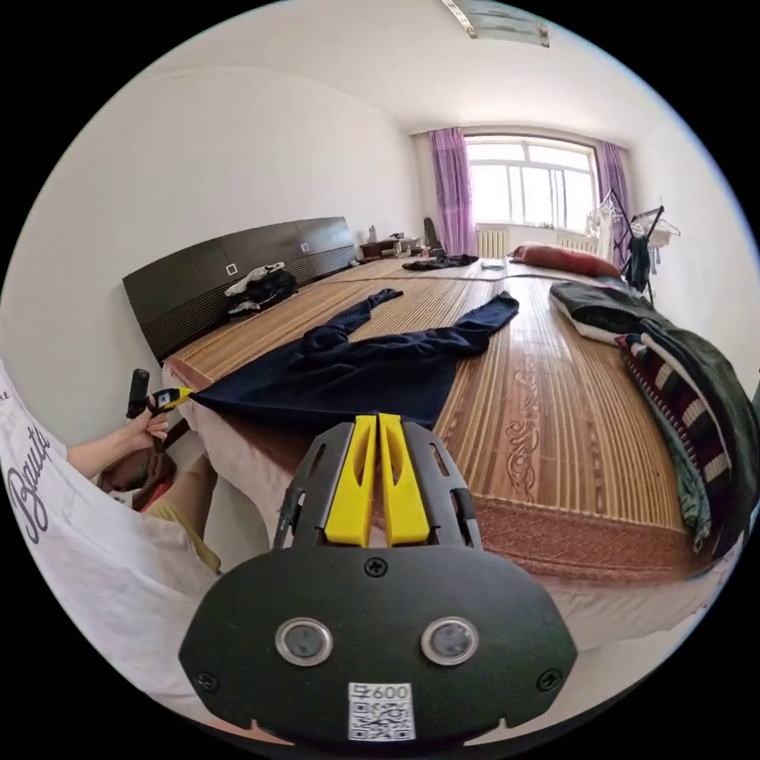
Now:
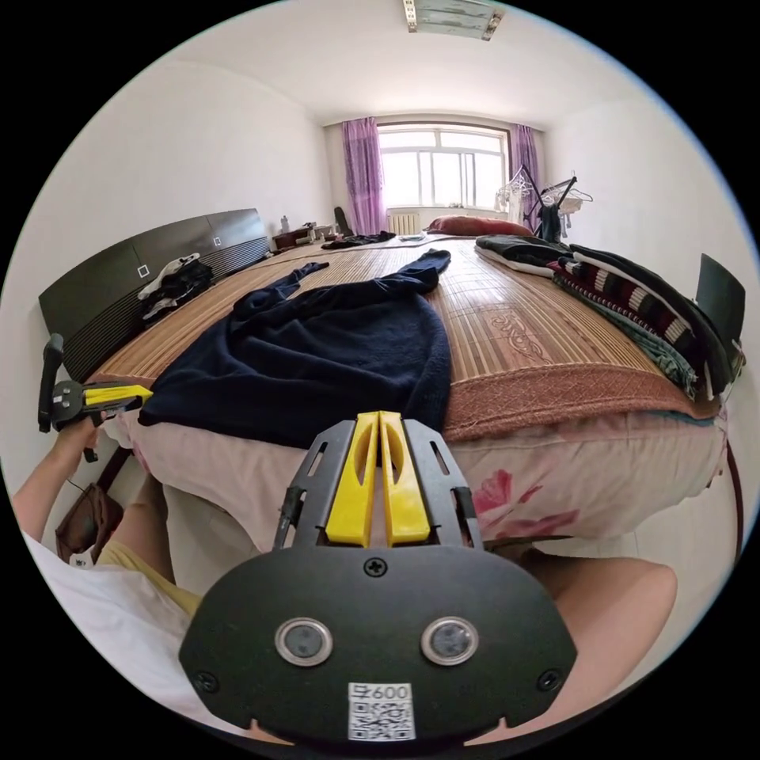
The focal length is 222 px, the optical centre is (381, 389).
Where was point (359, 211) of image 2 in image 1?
[448, 224]
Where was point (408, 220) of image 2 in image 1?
[498, 238]
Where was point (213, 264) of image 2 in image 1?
[299, 270]
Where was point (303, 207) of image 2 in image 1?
[392, 217]
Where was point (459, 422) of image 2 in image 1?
hidden
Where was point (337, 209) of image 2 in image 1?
[427, 220]
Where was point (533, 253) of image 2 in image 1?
[605, 316]
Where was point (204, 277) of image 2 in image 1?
[288, 285]
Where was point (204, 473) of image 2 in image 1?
[249, 484]
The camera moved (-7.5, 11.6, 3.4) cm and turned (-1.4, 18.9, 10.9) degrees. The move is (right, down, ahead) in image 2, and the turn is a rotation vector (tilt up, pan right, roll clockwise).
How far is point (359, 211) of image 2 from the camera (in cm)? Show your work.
Same point in image 1: (448, 224)
Lens distortion: too large to triangulate
Depth by eye ≈ 349.3 cm
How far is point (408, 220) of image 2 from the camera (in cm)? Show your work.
Same point in image 1: (498, 238)
Lens distortion: too large to triangulate
Depth by eye ≈ 365.8 cm
